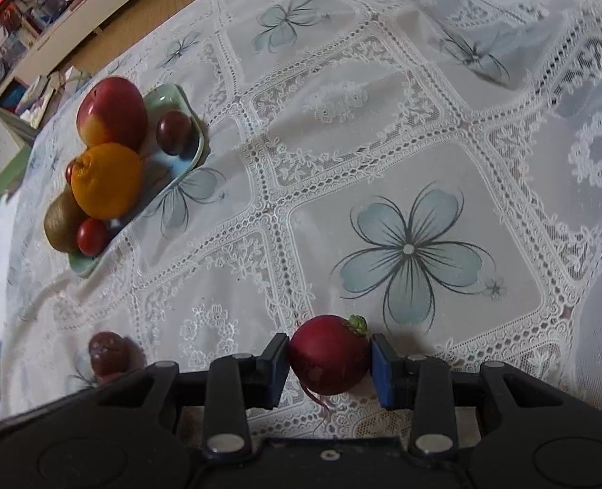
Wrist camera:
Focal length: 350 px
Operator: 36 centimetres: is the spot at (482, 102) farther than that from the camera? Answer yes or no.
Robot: no
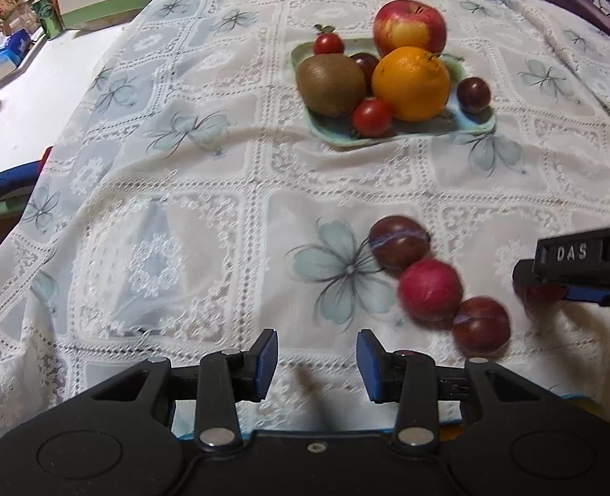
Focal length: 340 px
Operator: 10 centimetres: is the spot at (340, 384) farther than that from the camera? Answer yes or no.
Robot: yes
